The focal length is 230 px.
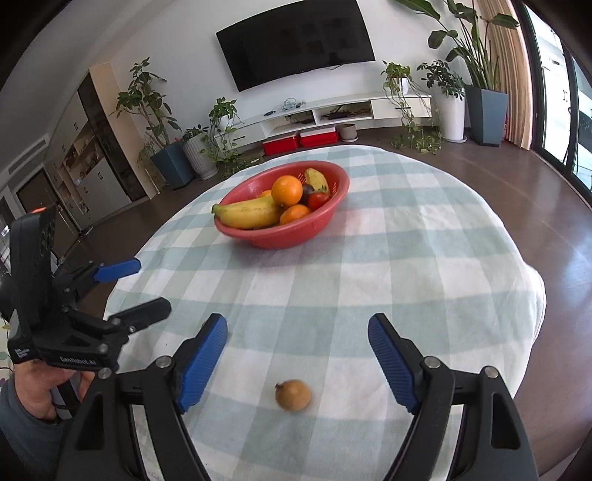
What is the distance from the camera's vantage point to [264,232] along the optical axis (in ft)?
0.79

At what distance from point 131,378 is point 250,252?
0.26 metres

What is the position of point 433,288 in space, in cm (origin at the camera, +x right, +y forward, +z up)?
(13.5, 19.2, -3.0)

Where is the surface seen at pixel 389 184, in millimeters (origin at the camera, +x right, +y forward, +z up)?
(155, 345, 122)

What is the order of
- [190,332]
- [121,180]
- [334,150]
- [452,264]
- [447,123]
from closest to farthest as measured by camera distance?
1. [452,264]
2. [190,332]
3. [334,150]
4. [447,123]
5. [121,180]

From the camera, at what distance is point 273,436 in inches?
5.49

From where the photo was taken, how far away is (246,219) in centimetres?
26.5

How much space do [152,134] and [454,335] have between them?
3.13m

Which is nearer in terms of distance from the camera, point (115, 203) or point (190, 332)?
point (190, 332)

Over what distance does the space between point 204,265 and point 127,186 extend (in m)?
3.47

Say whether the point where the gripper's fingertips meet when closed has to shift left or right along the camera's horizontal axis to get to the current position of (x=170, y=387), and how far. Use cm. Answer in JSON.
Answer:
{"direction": "left", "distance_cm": 4.6}

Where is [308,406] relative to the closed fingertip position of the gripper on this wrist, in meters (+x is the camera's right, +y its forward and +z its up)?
(0.008, 0.024, -0.084)

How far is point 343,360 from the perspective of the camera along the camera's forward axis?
0.575 ft

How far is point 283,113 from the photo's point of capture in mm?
1696

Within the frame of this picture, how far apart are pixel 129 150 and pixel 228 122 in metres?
1.63

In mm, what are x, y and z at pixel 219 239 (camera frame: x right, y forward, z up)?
(-127, 361, 29)

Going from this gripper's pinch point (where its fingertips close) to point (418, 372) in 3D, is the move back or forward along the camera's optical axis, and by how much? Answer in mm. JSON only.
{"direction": "back", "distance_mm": 63}

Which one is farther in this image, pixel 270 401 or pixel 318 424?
pixel 270 401

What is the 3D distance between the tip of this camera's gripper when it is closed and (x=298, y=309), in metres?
0.10

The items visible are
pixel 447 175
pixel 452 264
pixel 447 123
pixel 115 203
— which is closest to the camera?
pixel 452 264

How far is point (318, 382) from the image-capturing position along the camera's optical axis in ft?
0.55

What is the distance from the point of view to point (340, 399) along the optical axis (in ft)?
0.49

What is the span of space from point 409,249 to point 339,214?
0.12 metres

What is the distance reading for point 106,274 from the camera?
7.11 inches

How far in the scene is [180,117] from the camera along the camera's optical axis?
1992 mm

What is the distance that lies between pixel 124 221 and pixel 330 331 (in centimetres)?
337.4

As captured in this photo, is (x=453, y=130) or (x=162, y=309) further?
(x=453, y=130)
